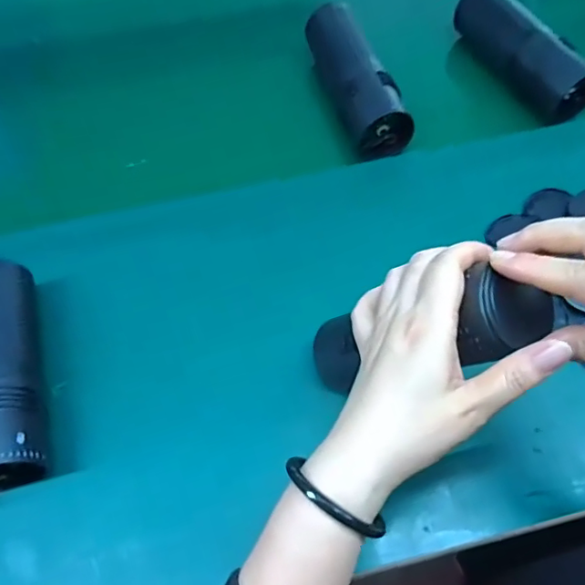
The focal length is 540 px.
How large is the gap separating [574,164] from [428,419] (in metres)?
0.39

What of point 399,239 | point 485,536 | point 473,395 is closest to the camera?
point 473,395

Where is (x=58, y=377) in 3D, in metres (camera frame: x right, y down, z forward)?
(-0.180, 0.068, 0.437)

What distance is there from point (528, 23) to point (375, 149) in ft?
0.64

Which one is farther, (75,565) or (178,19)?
(178,19)

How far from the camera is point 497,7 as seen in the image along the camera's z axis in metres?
0.56

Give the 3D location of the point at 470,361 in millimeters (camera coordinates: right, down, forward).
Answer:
(93, 36, 273)

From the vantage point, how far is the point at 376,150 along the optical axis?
1.774 ft

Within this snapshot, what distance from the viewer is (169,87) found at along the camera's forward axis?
1816mm

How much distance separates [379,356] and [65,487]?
0.867ft

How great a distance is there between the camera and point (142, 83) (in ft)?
6.06

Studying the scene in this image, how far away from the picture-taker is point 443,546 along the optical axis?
345 millimetres

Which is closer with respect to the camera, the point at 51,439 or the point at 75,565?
the point at 75,565

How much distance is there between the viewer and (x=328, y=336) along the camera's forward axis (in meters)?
0.40

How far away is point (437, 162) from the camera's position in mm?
567

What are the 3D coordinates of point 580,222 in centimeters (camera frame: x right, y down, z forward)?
(13.4, -3.2, 24.7)

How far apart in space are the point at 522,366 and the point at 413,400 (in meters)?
0.05

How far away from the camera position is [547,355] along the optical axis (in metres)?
0.24

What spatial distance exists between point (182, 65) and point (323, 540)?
177.8 centimetres

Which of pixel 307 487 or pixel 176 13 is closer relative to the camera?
pixel 307 487

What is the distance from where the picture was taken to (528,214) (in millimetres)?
471

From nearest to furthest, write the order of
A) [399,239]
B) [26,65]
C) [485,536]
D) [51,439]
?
[485,536], [51,439], [399,239], [26,65]

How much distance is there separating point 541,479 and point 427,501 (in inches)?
3.41
